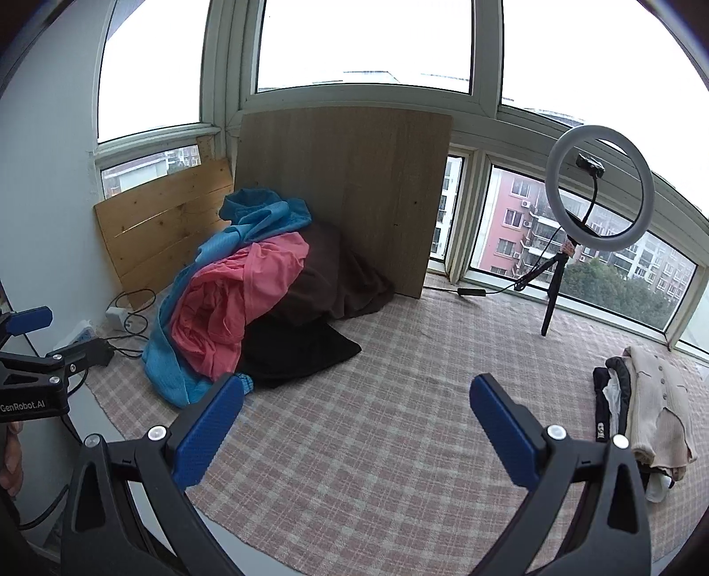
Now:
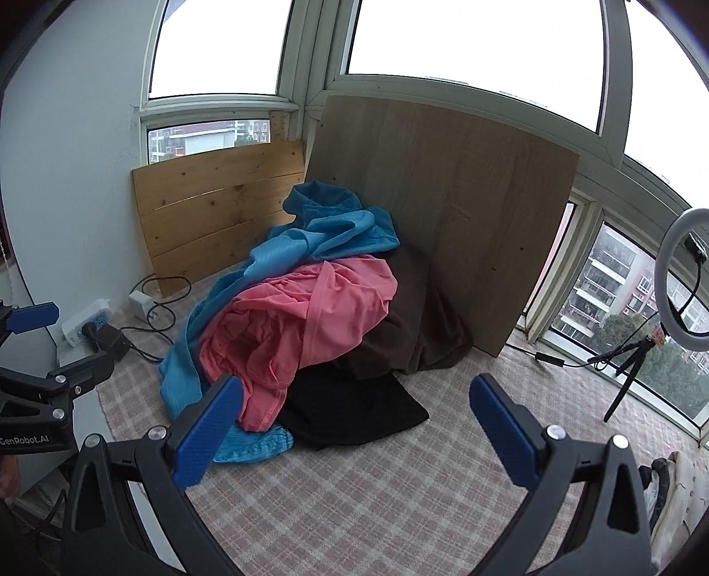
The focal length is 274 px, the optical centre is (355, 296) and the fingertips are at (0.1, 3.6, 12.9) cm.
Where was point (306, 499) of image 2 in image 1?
[271, 427]
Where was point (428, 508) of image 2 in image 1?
[374, 419]
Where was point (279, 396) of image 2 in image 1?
[236, 349]
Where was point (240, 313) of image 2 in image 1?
[197, 289]
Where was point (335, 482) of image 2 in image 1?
[291, 409]
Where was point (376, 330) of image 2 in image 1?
[298, 282]
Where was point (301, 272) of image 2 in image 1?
[237, 253]
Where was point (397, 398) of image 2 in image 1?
[332, 339]
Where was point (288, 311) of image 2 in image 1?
[229, 276]
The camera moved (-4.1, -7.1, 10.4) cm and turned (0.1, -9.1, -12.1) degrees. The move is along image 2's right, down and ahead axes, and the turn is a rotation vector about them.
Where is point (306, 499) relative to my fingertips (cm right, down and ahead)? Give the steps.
In image 1: (271, 427)
Lens distortion: too large to triangulate
Depth ≈ 23.8 cm
Right of the camera ≈ -5.4 cm
Down from the camera ≈ 22.5 cm
Offset = (right, down, depth) - fingertips = (-5.4, 22.5, 23.8) - (0.1, 3.6, 12.9) = (-5.5, 18.9, 10.9) cm
Between the fingers? no
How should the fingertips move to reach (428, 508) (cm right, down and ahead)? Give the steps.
In image 1: (374, 419)
Lens distortion: too large to triangulate
Depth ≈ 23.9 cm
Right of the camera ≈ 8.5 cm
Down from the camera ≈ 24.7 cm
Offset = (right, down, depth) - fingertips = (8.5, 24.7, 23.9) - (0.1, 3.6, 12.9) = (8.4, 21.1, 11.0) cm
Between the fingers? no
